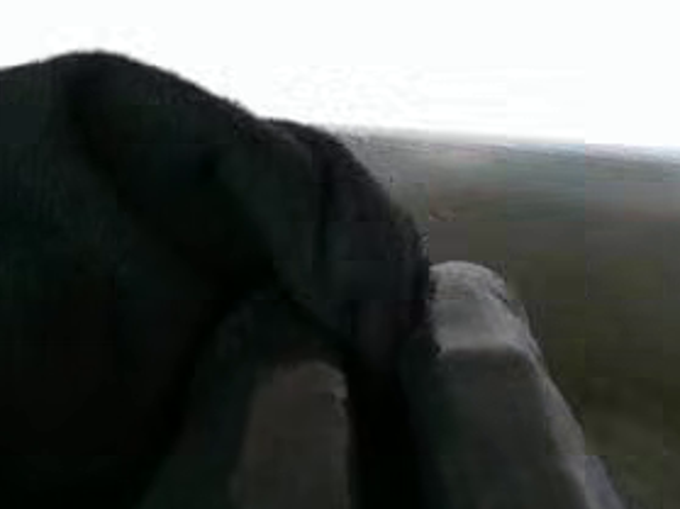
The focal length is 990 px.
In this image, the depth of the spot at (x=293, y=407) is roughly 3 in.
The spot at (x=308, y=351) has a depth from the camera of 3 in.
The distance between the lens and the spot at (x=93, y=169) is 3 in.
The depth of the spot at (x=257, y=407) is 3 in.
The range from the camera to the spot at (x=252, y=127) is 3 in.
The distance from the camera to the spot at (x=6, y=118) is 3 in.
